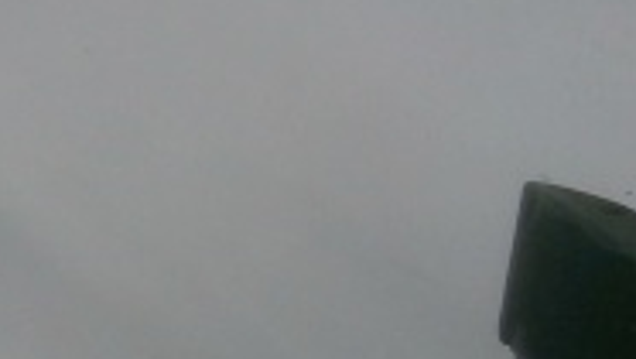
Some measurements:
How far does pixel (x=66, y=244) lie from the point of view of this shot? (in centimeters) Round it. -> I'd say 22 centimeters.
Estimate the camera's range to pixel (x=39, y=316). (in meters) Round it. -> I'd say 0.21 meters.
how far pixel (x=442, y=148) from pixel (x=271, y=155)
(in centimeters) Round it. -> It comes to 6 centimeters.
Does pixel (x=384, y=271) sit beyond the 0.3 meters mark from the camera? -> no
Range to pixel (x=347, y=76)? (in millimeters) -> Approximately 289 millimeters.
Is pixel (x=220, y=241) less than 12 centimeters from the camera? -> no
